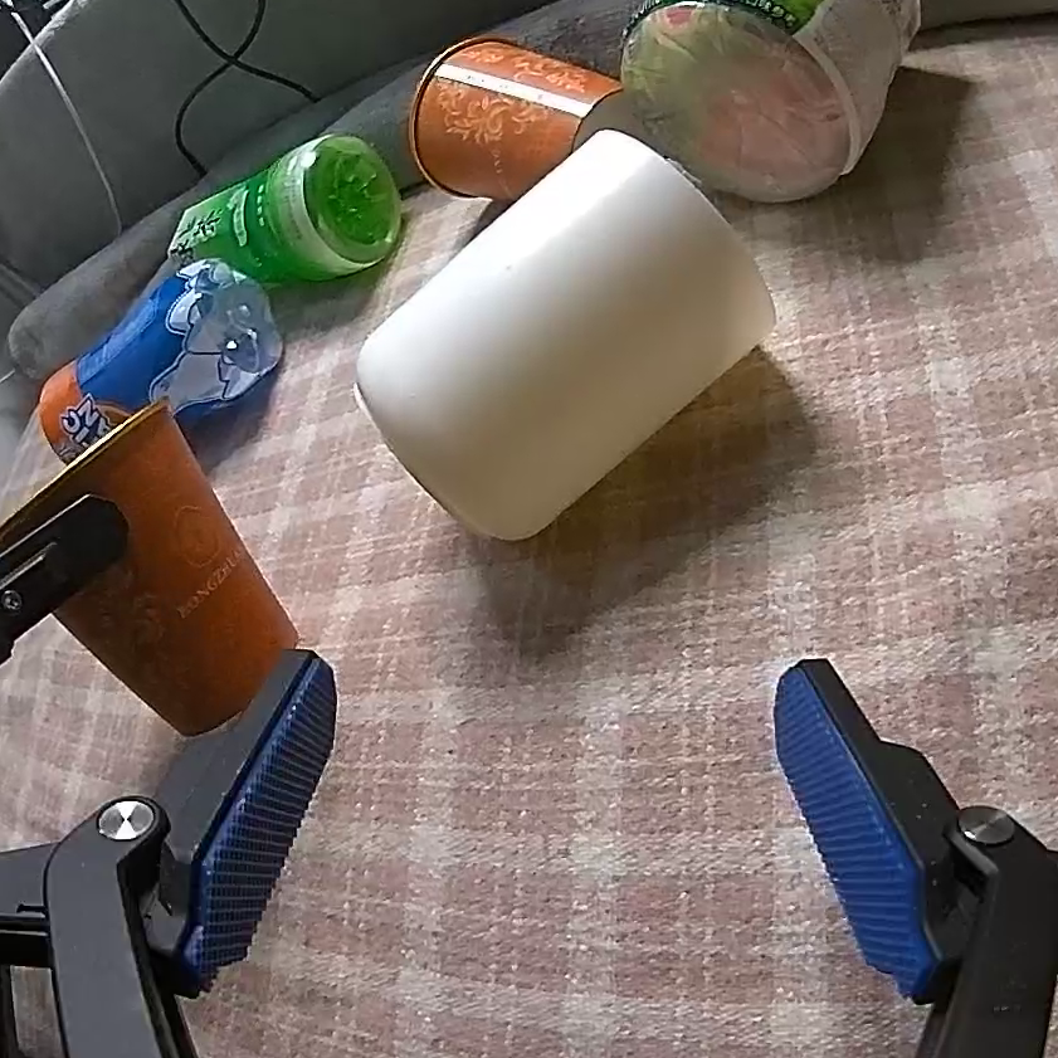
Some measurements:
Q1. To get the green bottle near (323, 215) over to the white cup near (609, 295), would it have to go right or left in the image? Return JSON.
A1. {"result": "right"}

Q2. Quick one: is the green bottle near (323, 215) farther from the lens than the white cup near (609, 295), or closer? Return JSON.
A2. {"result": "farther"}

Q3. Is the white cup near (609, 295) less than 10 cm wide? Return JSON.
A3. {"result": true}

